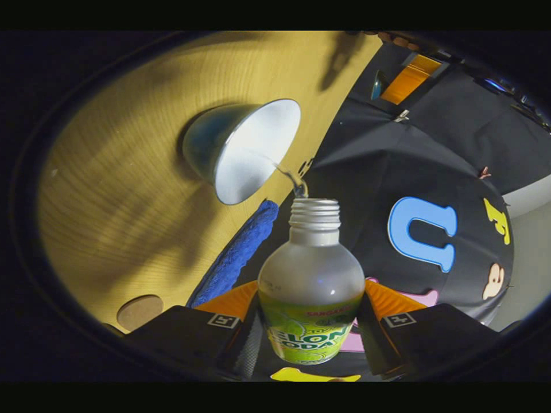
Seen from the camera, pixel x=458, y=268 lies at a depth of 0.371 meters.
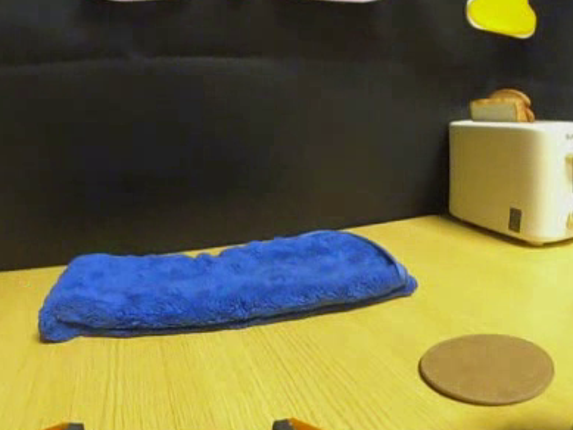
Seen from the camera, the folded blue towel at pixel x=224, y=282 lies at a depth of 0.432 meters.
